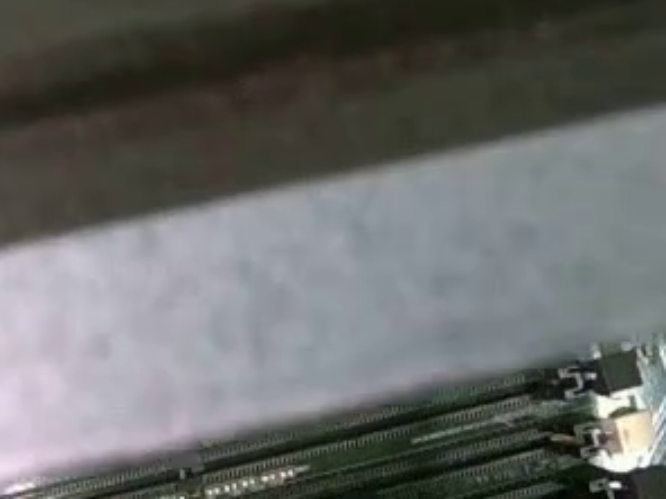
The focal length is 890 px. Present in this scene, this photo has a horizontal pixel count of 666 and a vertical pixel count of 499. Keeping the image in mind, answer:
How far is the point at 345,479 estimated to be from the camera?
0.565 ft

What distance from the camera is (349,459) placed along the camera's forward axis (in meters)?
0.173

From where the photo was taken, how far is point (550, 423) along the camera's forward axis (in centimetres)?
17.5

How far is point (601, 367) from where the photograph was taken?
16.4 centimetres

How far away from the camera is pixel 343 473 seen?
0.172 metres
